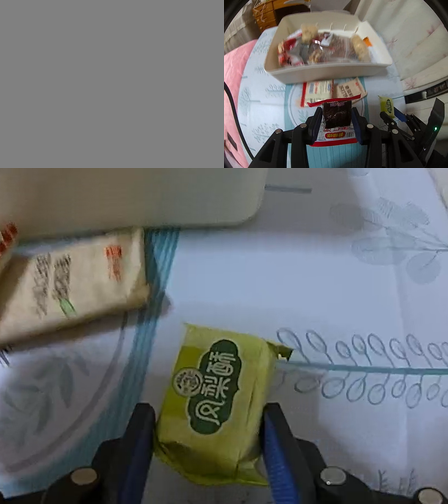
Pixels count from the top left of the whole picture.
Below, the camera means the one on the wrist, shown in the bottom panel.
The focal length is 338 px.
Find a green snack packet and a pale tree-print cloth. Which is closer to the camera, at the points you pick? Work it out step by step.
Green snack packet: pixel (219, 392), depth: about 11.8 cm
Pale tree-print cloth: pixel (370, 275), depth: about 18.6 cm
Compare the depths: 11.8 < 18.6
Answer: green snack packet
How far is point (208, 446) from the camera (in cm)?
10.7
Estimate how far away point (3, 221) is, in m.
0.190
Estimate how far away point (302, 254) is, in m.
0.195
